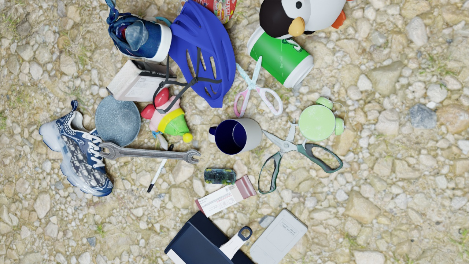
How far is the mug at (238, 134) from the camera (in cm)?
78.1
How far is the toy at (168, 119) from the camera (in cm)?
83.7
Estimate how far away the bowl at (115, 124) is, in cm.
88.7
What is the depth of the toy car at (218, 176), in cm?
83.8
